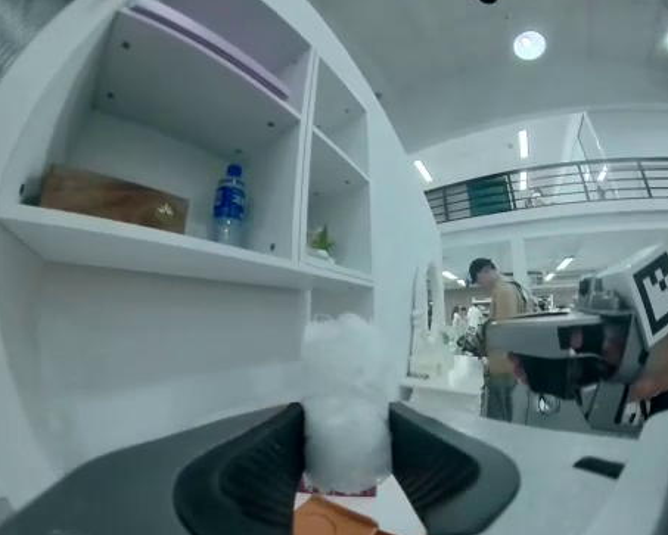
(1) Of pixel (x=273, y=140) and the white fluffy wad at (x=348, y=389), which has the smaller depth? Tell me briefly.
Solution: The white fluffy wad at (x=348, y=389) is closest.
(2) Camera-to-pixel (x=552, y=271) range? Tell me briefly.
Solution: 298.6 cm from the camera.
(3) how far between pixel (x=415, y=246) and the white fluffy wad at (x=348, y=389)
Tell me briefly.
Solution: Estimated: 166.4 cm.
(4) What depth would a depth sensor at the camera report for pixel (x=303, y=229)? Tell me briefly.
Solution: 41.0 cm or so.
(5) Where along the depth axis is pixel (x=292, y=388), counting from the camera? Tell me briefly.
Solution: Approximately 63.8 cm.
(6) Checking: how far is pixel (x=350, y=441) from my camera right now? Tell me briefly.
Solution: Pixel (x=350, y=441) sits about 7.0 cm away.
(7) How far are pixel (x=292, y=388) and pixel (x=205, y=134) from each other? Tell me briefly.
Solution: Best guess: 73.6 cm.
